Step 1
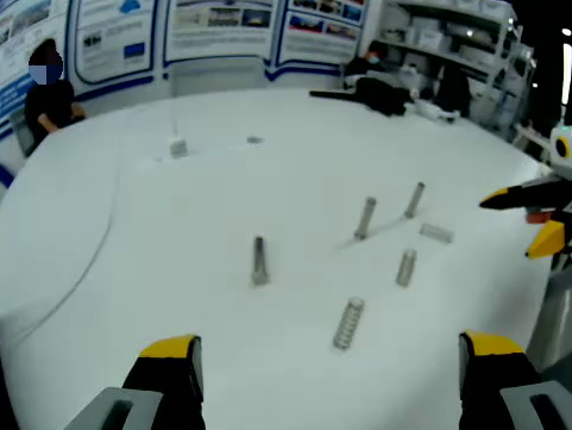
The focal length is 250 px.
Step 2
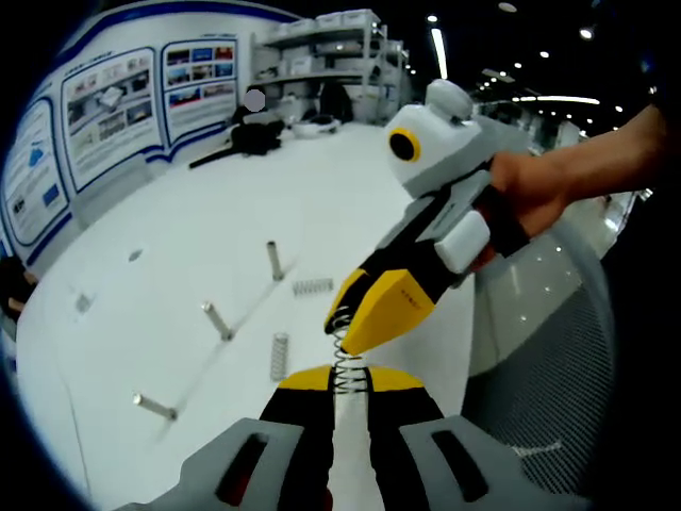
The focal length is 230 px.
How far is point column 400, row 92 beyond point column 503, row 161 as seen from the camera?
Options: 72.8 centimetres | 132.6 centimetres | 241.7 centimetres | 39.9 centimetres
241.7 centimetres
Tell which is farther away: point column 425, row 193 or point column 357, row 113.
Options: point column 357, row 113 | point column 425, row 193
point column 357, row 113
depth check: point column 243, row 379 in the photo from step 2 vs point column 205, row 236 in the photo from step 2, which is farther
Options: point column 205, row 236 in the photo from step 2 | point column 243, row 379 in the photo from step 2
point column 205, row 236 in the photo from step 2
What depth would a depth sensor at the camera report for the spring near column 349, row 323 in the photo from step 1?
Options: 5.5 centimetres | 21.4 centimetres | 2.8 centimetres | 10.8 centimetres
21.4 centimetres
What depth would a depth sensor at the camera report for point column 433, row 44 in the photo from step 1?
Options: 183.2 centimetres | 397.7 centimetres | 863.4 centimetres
183.2 centimetres
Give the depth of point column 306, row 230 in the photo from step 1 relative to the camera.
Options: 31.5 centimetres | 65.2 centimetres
31.5 centimetres
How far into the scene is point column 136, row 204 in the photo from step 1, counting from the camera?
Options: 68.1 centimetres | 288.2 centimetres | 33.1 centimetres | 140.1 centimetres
33.1 centimetres
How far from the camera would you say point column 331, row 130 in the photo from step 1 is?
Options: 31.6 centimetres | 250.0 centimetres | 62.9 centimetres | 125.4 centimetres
62.9 centimetres
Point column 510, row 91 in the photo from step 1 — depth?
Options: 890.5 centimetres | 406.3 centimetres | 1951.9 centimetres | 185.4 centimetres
185.4 centimetres
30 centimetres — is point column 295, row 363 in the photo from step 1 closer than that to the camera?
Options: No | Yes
Yes
